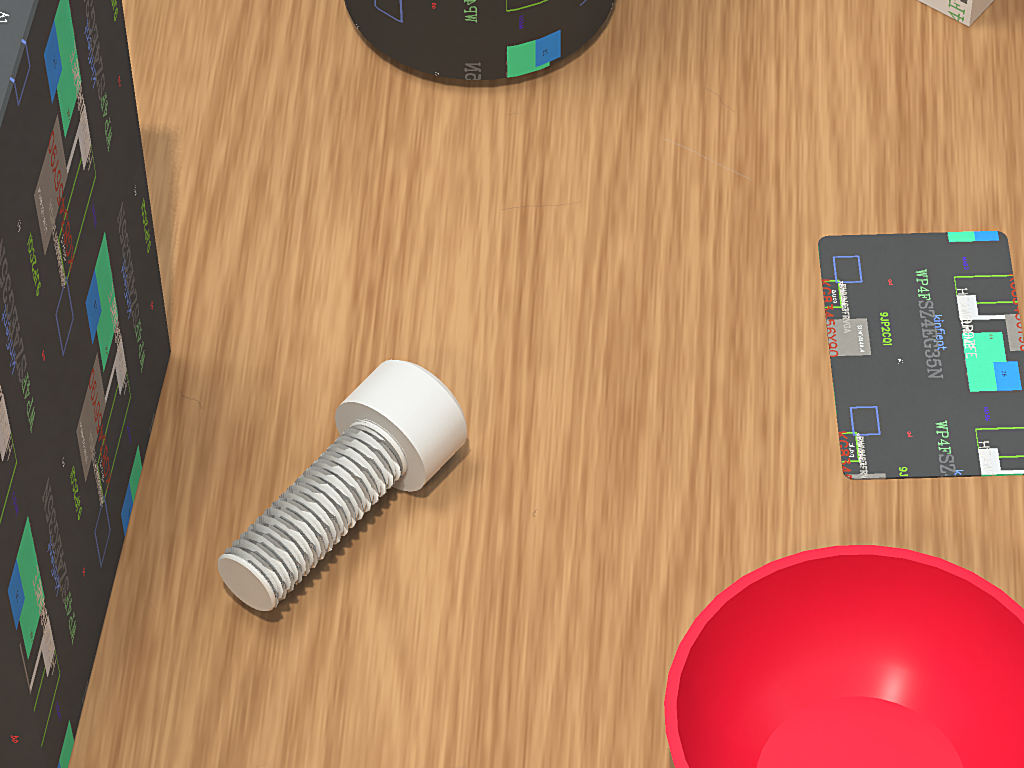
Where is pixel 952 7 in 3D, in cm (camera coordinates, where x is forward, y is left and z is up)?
(104.0, -13.2, 11.2)

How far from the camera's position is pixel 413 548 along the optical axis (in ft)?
3.038

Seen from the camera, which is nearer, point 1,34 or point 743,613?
point 1,34

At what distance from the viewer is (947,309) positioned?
974 millimetres

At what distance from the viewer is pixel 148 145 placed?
1.016m

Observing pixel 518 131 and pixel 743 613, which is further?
pixel 518 131

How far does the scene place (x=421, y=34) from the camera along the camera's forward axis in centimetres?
101.2

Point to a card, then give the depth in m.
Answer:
(925, 354), 0.964 m

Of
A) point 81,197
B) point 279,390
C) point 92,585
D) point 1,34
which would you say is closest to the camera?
point 1,34

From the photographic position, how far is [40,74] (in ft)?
2.559

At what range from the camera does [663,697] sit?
896 mm

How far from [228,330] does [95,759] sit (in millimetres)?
143

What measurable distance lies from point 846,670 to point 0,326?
0.250 m

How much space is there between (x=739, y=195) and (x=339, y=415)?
0.480 ft

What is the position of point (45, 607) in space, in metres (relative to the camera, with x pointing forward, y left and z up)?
(0.840, 0.113, -0.054)

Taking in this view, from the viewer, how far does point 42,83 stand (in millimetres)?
783

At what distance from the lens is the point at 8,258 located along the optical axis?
0.767 meters

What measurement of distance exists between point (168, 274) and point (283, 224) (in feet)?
0.121
